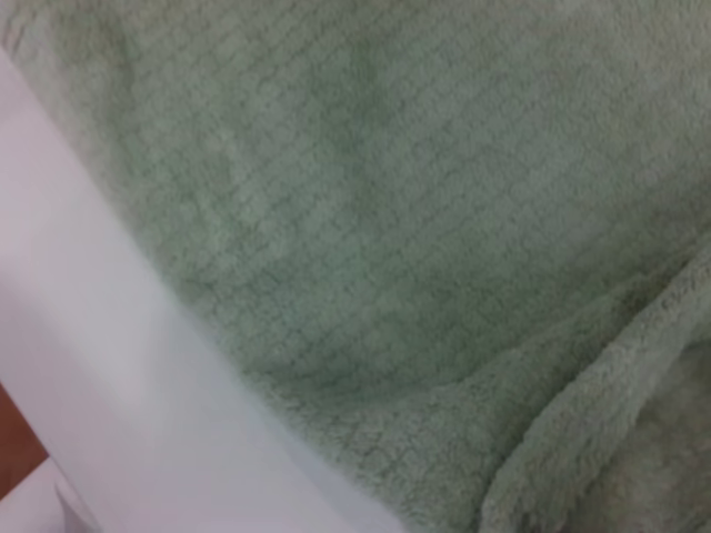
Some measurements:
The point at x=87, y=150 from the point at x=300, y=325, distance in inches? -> 4 inches
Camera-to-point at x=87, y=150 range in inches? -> 11 inches
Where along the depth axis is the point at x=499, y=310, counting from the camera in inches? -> 10 inches
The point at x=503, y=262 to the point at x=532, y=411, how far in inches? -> 2 inches
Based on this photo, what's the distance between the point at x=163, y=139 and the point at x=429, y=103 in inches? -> 4 inches
